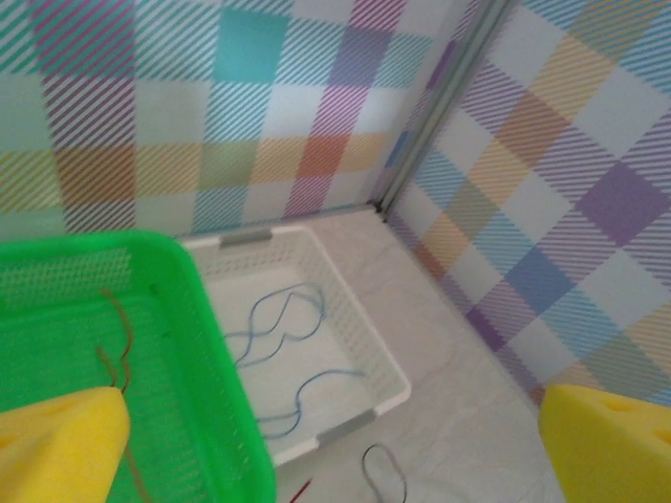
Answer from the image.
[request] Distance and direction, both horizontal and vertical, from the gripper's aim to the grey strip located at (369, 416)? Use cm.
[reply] 4.5 to the right / 29.6 down
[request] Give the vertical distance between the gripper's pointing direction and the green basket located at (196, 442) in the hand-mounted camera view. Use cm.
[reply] 31.8 down
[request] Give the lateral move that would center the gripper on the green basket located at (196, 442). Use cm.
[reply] 14.8 to the left
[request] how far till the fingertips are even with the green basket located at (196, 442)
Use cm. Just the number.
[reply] 24.9
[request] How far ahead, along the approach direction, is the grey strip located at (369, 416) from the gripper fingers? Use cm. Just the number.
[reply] 26.6
